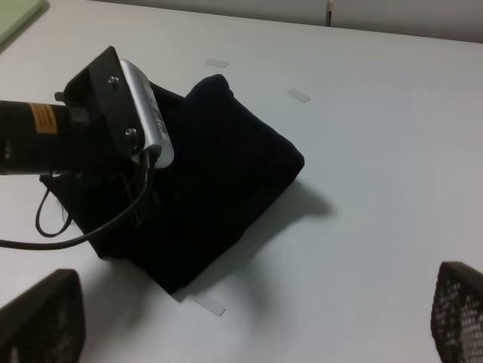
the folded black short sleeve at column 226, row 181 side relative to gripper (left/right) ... Left
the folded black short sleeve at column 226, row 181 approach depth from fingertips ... 29.5 cm
